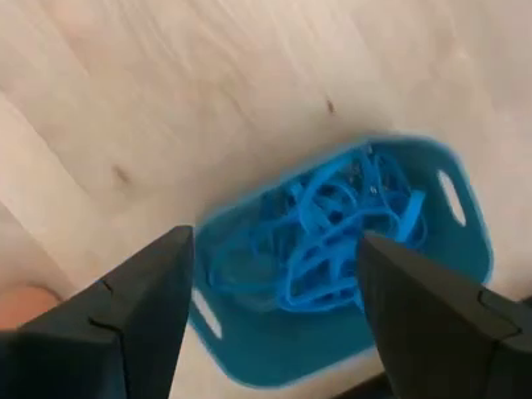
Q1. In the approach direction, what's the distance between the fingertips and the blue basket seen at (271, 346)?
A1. 10.3 cm.

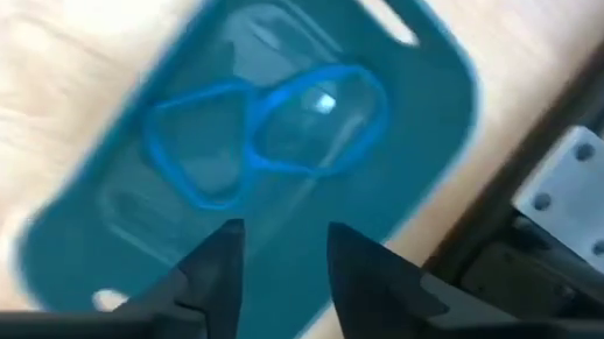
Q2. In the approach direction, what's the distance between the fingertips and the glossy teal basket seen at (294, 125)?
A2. 7.9 cm.

